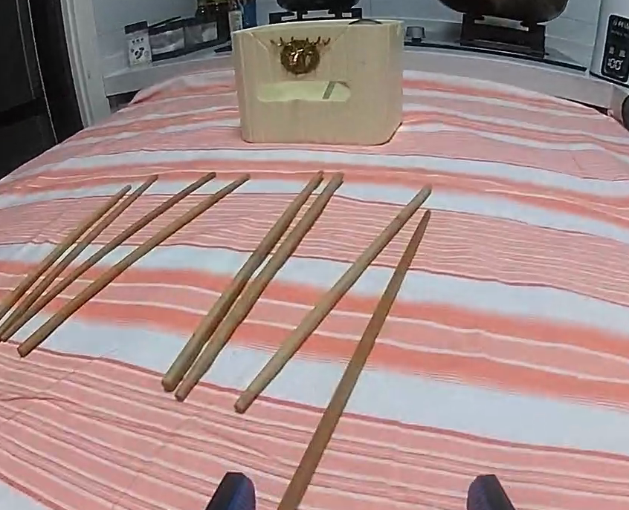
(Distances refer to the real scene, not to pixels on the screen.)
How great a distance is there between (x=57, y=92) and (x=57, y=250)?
80.2 cm

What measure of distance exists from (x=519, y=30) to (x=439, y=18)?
403 mm

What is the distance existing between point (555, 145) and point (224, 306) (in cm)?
39.7

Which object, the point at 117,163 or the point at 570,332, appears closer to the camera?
the point at 570,332

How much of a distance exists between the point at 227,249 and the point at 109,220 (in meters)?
0.132

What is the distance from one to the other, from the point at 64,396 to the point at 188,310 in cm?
8.1

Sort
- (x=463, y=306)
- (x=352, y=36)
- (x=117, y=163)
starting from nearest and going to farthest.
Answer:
1. (x=463, y=306)
2. (x=352, y=36)
3. (x=117, y=163)

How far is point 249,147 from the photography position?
0.468 meters

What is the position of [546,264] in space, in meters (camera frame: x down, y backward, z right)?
(0.001, -0.253, 0.139)

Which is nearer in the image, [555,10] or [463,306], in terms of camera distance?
[463,306]

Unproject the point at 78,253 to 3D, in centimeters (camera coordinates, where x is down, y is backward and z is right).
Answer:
(-1.0, -31.5, -17.8)

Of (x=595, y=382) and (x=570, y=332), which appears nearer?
(x=595, y=382)

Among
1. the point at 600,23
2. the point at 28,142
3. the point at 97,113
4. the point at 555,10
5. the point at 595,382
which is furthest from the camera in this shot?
the point at 28,142

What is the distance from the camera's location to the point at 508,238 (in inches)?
11.04

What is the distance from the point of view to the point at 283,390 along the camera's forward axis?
0.186 m

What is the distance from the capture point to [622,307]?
0.702ft

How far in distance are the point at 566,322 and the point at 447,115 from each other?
382 millimetres

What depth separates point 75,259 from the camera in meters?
0.309

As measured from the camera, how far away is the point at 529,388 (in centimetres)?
17.4

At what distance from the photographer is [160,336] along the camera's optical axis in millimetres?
223

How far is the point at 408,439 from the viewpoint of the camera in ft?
0.523

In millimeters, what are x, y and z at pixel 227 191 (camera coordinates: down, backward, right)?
(-54, -367, -70)

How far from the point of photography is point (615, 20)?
568mm
